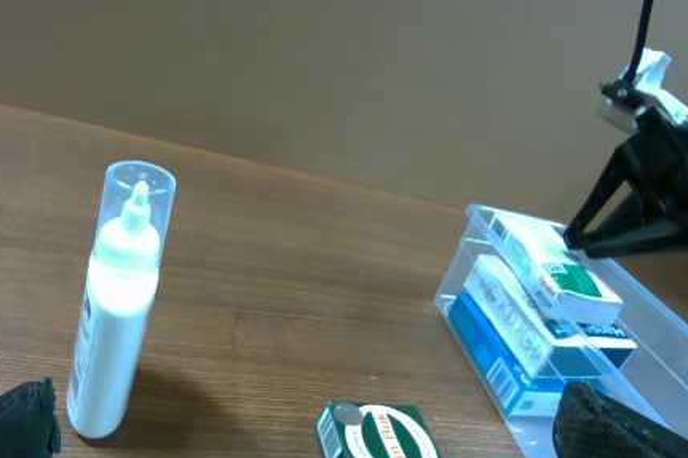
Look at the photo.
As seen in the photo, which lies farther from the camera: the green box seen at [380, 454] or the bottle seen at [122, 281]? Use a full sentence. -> Given the green box seen at [380, 454] and the bottle seen at [122, 281], the farther one from the lens is the green box.
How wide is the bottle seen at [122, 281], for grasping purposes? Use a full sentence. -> To grasp the bottle seen at [122, 281], the gripper must open about 2.8 centimeters.
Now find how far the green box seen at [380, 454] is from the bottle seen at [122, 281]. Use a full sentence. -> The real-world distance between the bottle seen at [122, 281] and the green box seen at [380, 454] is approximately 16.7 centimeters.
